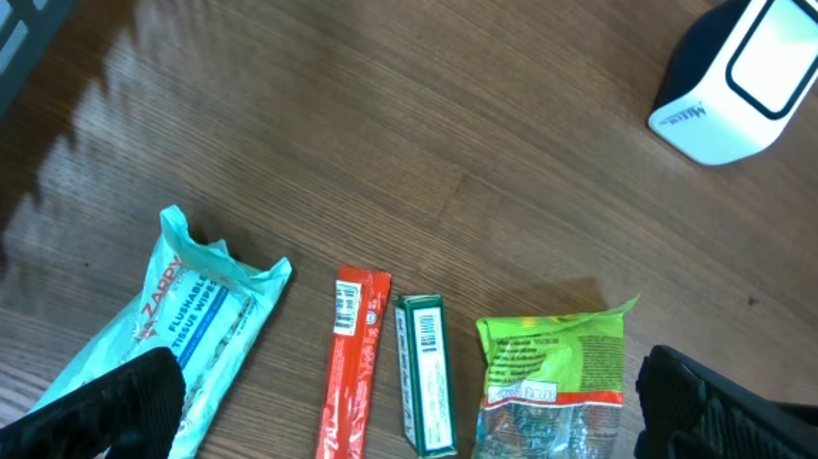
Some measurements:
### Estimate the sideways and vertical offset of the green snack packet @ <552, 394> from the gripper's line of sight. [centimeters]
Right: 9.2 cm / down: 17.1 cm.

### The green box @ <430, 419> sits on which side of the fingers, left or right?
Right.

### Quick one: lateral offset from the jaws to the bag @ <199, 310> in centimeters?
Left: 11.2 cm.

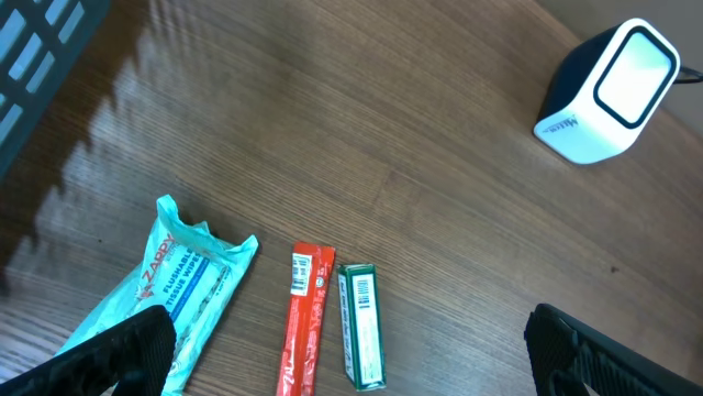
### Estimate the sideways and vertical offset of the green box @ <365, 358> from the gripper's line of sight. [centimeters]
Right: 1.0 cm / down: 15.8 cm.

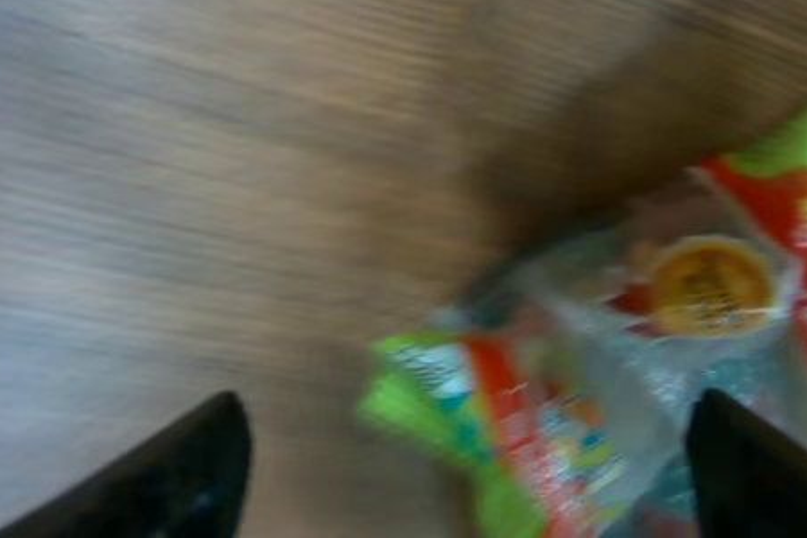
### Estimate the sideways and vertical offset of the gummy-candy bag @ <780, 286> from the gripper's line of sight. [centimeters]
Right: 6.0 cm / up: 1.2 cm.

